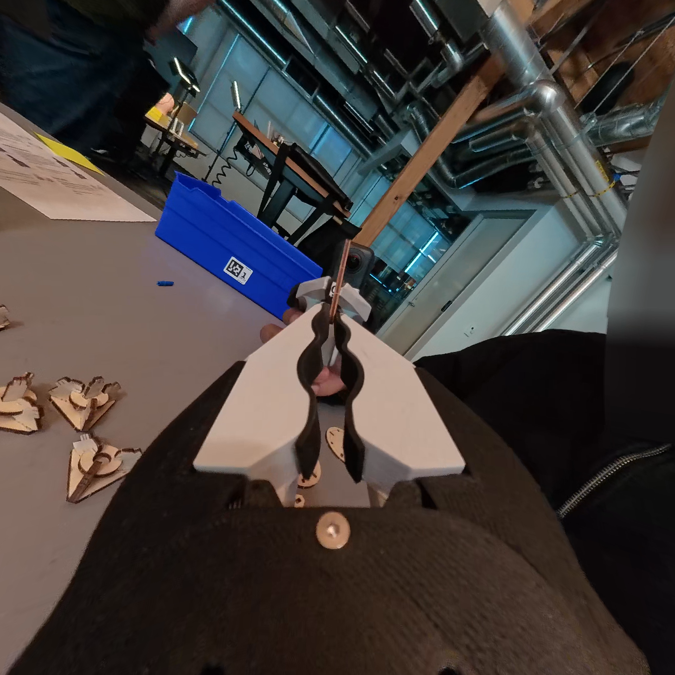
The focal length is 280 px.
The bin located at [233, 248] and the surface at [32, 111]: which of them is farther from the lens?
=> The surface at [32, 111]
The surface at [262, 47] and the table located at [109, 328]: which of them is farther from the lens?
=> The surface at [262, 47]
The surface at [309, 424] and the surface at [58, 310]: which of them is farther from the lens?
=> The surface at [58, 310]
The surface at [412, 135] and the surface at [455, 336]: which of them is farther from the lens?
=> The surface at [412, 135]
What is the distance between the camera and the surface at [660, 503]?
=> 201 millimeters
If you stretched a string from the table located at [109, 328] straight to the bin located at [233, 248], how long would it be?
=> 265 millimeters
